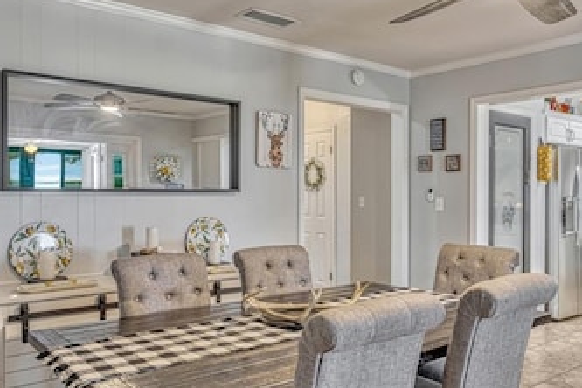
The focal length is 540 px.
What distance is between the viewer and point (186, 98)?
3.62m

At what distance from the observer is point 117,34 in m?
3.36

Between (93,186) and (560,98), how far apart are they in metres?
4.79

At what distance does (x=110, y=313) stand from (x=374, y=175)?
326cm

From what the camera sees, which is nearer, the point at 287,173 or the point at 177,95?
the point at 177,95

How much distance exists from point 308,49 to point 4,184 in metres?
2.48

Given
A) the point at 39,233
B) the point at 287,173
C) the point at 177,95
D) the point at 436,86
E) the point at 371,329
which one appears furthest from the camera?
the point at 436,86

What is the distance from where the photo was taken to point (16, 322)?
2.48m

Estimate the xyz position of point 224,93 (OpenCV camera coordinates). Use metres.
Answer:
(-0.48, -0.71, 3.87)

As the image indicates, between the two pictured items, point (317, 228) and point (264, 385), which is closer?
point (264, 385)

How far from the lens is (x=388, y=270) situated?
5.11 meters

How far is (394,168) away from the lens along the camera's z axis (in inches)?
200

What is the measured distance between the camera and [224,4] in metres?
3.36

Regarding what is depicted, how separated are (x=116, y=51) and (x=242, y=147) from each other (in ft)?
3.57

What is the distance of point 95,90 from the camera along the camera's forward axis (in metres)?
3.24

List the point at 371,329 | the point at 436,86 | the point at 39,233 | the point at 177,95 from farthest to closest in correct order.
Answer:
the point at 436,86, the point at 177,95, the point at 39,233, the point at 371,329

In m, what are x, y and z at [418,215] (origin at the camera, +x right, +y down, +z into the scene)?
(1.19, 0.21, 5.08)

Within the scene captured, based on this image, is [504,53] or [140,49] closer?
[140,49]

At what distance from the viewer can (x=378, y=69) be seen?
490cm

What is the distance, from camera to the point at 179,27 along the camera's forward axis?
3.63 metres

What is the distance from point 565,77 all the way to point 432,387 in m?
2.91

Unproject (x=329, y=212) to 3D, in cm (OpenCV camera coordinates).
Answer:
(42, 21, 596)

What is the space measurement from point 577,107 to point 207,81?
4.31 m
